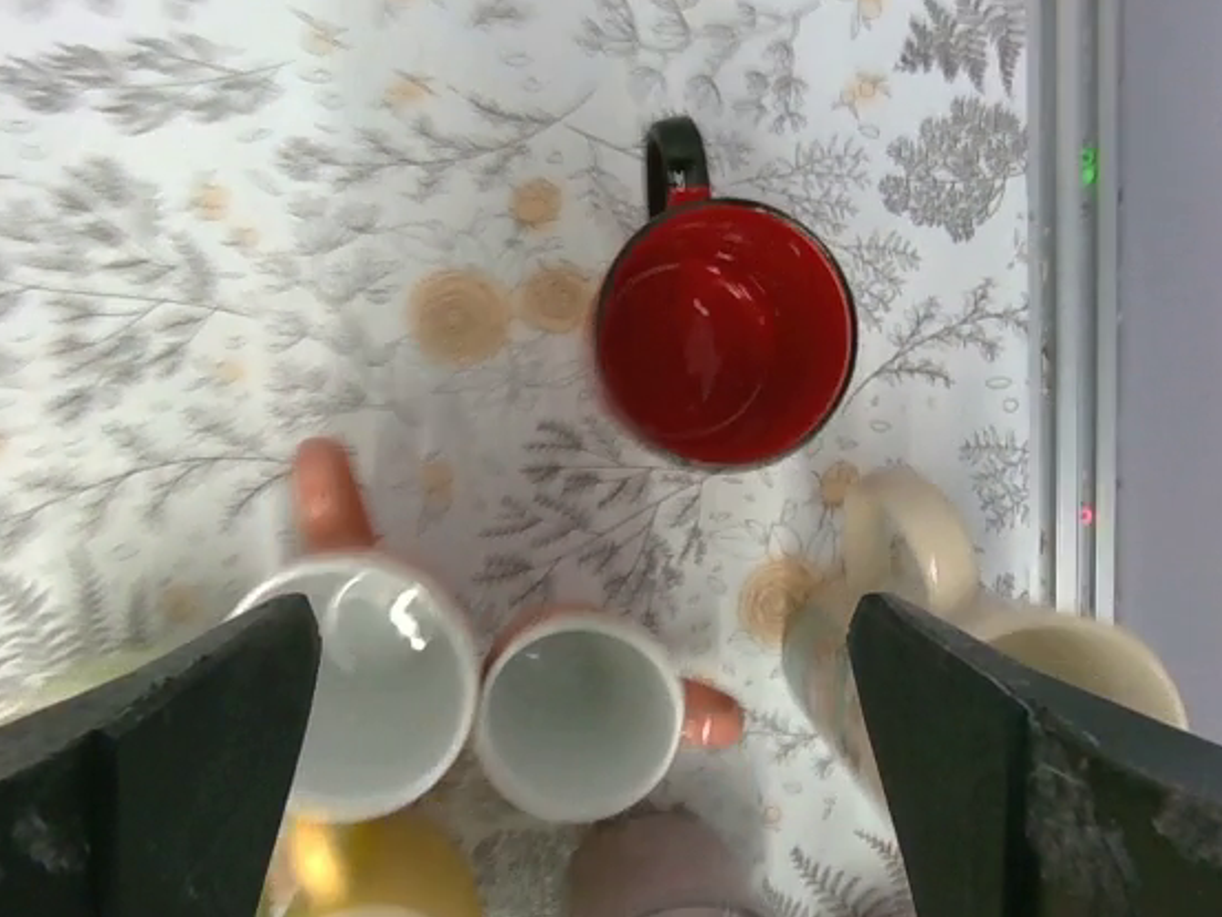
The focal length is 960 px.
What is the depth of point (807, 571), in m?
0.410
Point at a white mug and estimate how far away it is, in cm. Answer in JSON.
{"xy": [401, 666], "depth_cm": 32.0}
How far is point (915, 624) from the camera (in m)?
0.125
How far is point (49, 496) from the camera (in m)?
0.379
